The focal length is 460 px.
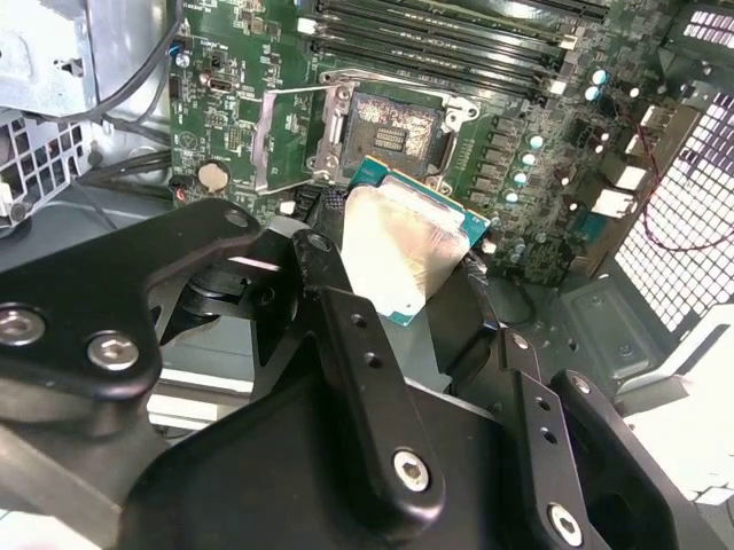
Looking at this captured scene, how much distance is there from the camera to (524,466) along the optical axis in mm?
73

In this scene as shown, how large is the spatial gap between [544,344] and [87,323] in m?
0.296

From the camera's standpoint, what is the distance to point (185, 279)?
8.9 cm

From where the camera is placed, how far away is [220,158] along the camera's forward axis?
1.018 feet

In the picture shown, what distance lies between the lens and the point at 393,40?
0.863 feet

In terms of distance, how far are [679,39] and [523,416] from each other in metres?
0.270

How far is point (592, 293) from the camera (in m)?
0.299

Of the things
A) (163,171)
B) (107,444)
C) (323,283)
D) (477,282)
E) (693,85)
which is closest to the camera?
(107,444)

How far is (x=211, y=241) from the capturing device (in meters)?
0.093

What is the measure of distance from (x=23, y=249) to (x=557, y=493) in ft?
1.054

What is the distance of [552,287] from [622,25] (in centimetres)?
18.6

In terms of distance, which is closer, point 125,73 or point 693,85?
point 693,85

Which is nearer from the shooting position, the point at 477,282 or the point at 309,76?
the point at 477,282

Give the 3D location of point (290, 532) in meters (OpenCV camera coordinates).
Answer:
(-0.009, 0.032, 0.056)

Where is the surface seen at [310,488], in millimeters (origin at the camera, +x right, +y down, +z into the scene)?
(-7, 30, 62)

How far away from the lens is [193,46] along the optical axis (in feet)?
0.885

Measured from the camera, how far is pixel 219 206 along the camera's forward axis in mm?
105

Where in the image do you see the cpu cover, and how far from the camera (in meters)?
[287, 135], 0.300 meters
